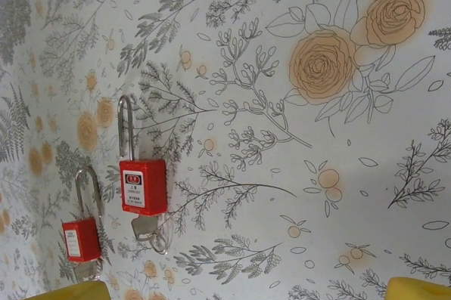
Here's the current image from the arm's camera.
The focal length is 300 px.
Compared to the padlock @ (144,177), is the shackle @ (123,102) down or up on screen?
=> up
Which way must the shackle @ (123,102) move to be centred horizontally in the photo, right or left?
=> right
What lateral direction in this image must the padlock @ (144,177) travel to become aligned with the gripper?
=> right
